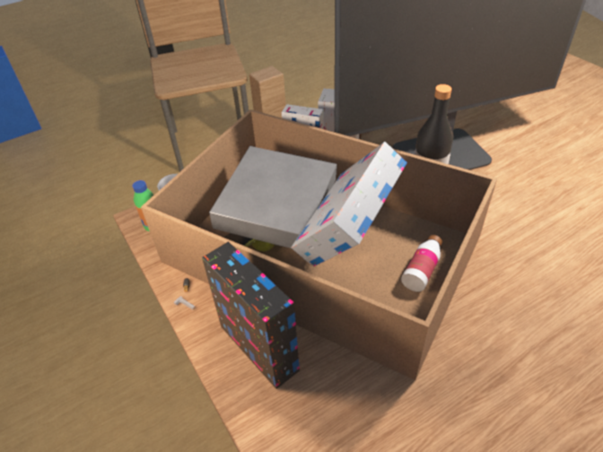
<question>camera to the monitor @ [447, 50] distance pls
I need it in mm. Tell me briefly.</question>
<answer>It's 1134 mm away.</answer>
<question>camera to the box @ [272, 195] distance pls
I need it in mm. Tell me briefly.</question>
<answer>Roughly 1064 mm.</answer>
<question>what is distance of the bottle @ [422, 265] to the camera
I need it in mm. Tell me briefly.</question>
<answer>It's about 1025 mm away.</answer>
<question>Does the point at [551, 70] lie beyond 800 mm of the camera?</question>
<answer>yes</answer>
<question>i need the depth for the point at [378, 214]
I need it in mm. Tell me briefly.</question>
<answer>About 1204 mm from the camera.</answer>
